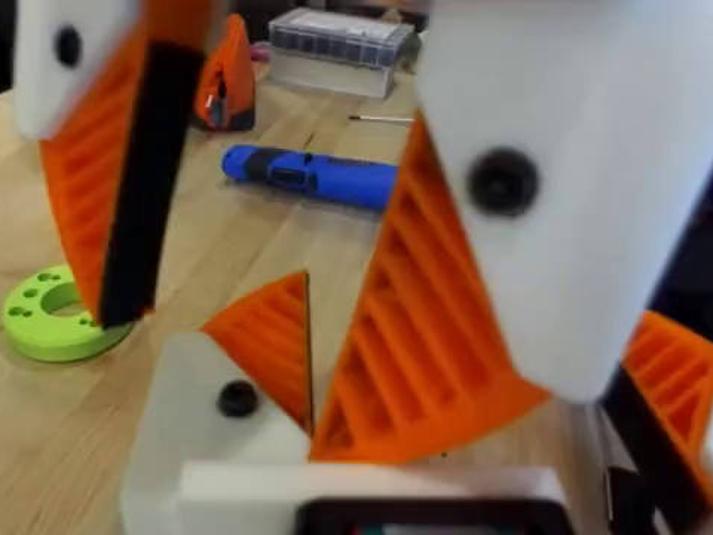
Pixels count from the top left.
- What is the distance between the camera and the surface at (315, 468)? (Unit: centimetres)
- Approx. 12.6 cm.
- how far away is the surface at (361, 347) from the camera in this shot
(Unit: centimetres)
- Approx. 12.6 cm.
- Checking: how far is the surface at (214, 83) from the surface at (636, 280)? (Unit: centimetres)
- Approx. 61.4 cm.
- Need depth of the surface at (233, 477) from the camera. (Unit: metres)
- Approx. 0.119 m.
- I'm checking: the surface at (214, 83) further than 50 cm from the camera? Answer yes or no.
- Yes.
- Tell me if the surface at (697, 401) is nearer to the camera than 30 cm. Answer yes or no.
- Yes.
